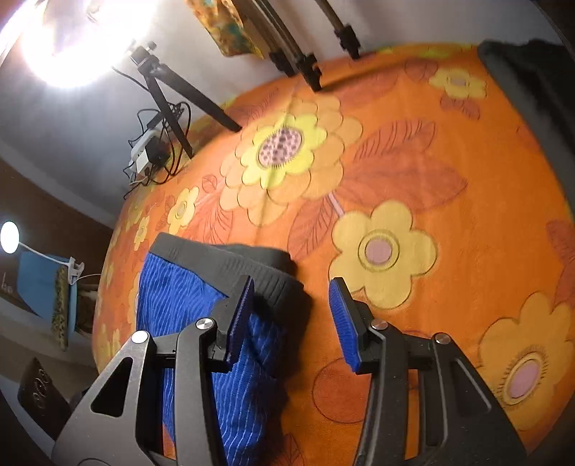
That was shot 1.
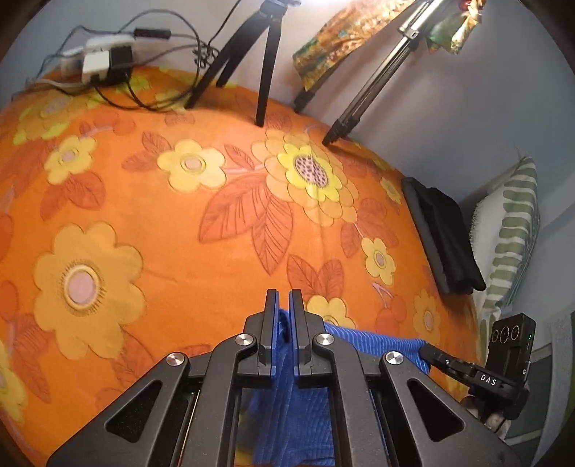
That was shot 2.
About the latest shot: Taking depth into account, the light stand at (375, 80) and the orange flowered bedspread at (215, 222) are 30 centimetres apart.
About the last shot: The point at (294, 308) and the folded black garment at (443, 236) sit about 39 centimetres from each other.
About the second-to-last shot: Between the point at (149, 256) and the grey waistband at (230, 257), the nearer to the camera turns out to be the grey waistband at (230, 257).
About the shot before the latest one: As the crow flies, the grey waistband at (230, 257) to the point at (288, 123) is 17 centimetres.
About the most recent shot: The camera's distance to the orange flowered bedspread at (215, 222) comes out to 19 centimetres.
